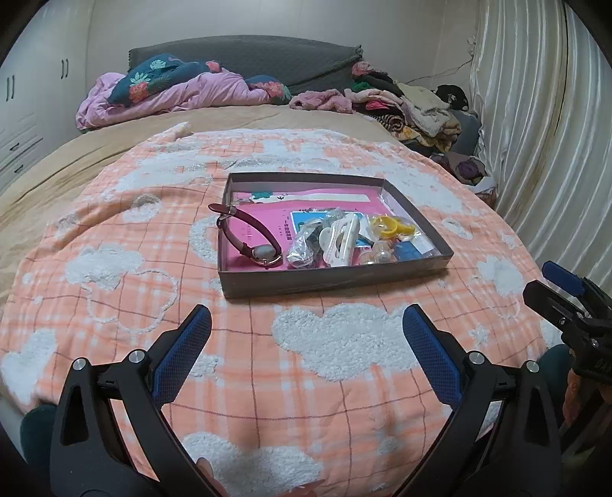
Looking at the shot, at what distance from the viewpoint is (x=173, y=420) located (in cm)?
13.2

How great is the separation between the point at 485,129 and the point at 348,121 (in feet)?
4.22

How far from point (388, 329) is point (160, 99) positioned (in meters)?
1.57

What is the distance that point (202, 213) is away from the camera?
0.33 metres

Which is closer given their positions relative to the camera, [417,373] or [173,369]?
[173,369]

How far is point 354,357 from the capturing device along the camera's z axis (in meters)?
0.20

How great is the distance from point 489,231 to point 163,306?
1.996 feet

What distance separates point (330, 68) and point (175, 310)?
2159mm

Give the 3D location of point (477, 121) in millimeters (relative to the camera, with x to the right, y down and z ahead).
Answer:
(1442, -1018, 1374)

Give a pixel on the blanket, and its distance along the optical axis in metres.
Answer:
(324, 382), 0.182 metres

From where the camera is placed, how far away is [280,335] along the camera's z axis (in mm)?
212

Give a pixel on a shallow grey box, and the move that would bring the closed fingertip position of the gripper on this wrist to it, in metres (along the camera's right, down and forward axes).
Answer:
[332, 280], offset (0.030, 0.004, 0.116)

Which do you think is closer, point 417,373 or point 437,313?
point 417,373

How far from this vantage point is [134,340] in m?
0.17

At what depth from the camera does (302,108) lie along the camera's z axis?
4.165 feet

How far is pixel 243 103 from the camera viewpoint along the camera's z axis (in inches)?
49.11

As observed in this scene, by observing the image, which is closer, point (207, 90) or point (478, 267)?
point (478, 267)

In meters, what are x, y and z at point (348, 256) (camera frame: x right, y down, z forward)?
(0.048, 0.015, 0.261)

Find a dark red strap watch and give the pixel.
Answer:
(248, 237)

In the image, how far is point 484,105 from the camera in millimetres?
1241
